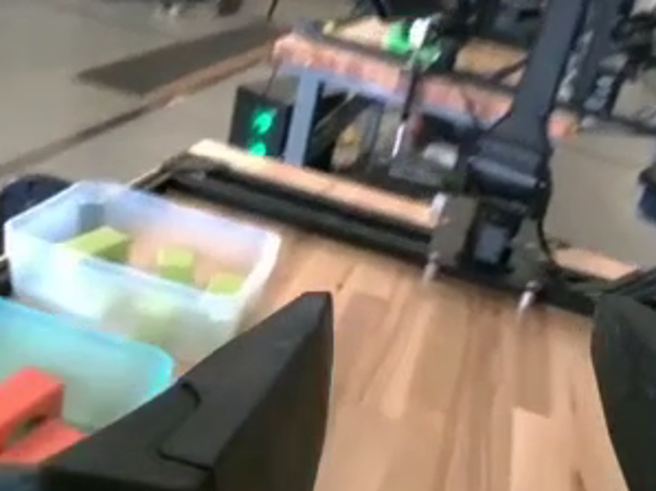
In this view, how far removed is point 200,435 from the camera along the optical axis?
0.07m

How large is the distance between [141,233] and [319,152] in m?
1.60

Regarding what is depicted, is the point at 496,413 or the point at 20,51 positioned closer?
the point at 496,413

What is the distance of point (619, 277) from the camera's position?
0.81 meters

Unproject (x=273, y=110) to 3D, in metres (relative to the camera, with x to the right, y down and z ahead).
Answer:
(-0.202, -0.513, 2.717)

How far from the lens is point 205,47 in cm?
513.7

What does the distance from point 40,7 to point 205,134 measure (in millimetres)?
2240

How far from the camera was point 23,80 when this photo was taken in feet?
12.44

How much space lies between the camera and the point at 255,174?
2.905ft

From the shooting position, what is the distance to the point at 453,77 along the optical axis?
186.0 centimetres

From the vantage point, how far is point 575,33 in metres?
0.65

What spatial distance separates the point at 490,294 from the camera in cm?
75.7

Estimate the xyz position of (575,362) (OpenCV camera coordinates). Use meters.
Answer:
(0.236, 0.112, 0.661)

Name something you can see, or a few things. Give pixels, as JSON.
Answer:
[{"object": "clear bin", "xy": [58, 288]}]

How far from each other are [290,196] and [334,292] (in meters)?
0.19

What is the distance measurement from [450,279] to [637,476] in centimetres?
68.7

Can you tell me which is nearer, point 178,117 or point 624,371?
point 624,371

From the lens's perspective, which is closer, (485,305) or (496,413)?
(496,413)
